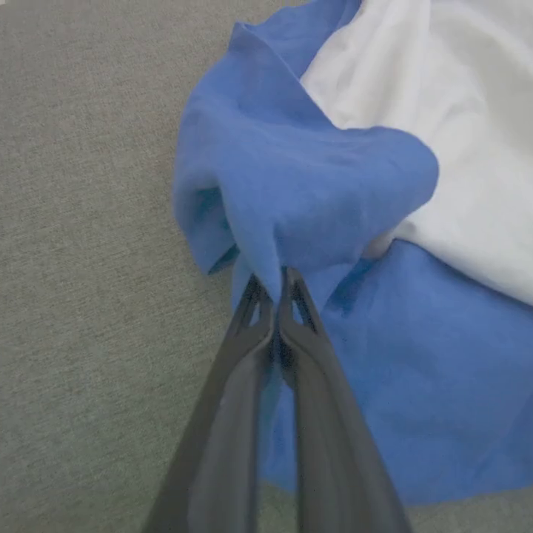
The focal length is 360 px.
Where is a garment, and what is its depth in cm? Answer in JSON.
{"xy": [440, 324], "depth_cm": 13.7}
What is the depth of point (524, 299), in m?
0.15
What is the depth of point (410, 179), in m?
0.13
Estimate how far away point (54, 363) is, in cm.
13.7
